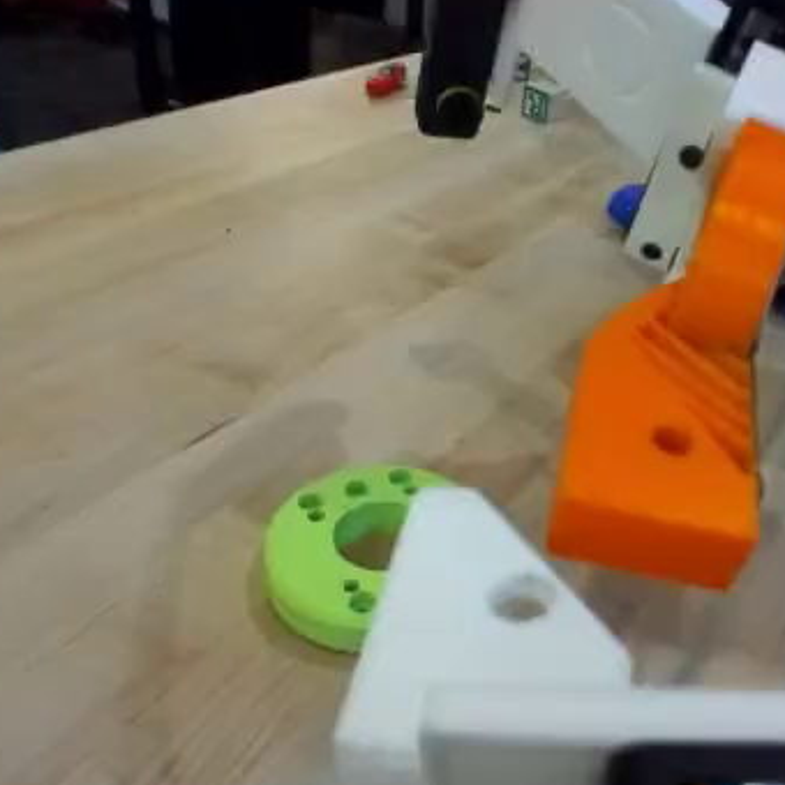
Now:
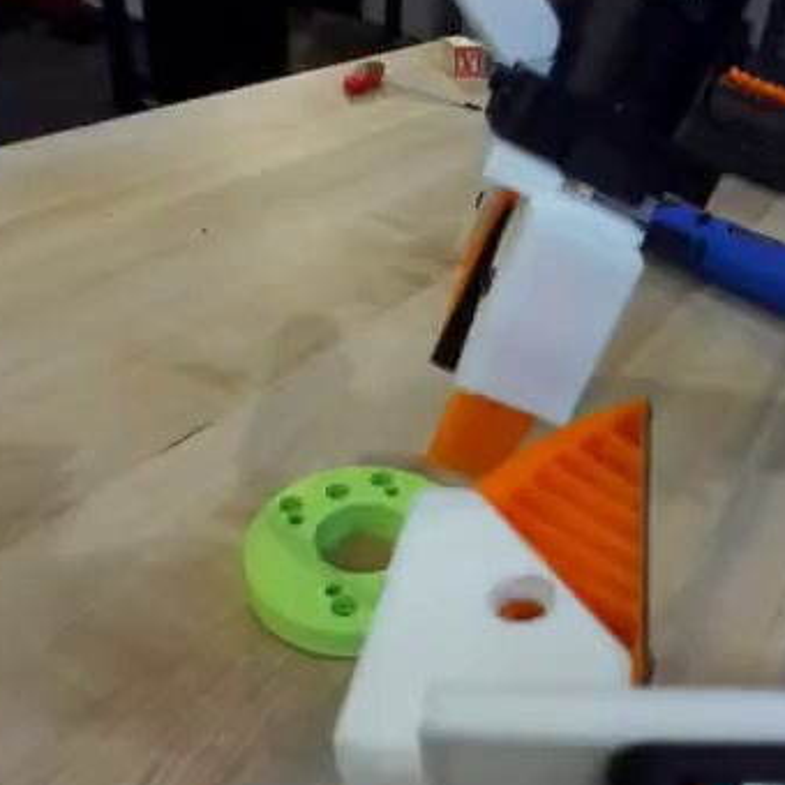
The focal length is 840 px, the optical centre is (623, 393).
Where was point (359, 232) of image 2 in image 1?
[379, 232]
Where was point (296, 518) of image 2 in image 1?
[316, 515]
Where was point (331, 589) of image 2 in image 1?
[349, 586]
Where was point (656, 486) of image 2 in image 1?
hidden
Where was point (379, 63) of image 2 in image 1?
[401, 65]
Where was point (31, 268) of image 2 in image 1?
[58, 266]
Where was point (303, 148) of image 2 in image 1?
[325, 149]
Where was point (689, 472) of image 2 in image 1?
hidden
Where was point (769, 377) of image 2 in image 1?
out of view
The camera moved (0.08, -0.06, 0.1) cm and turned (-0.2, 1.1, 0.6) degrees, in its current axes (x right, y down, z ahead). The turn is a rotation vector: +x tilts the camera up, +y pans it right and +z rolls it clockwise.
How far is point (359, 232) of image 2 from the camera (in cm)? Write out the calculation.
In image 1: (379, 232)
Lens distortion: small
With the camera's turn undone = (379, 232) rotated by (0.2, -1.1, -0.6) degrees = (360, 231)
Parallax in x = 360 − 359 = 1 px, too small to triangulate
Depth by eye ≈ 57.2 cm
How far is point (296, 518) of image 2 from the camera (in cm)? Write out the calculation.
In image 1: (316, 515)
Lens distortion: small
With the camera's turn undone = (316, 515) rotated by (0.2, -1.1, -0.6) degrees = (299, 516)
Parallax in x = 299 − 296 = 3 px, too small to triangulate
Depth by eye ≈ 33.9 cm
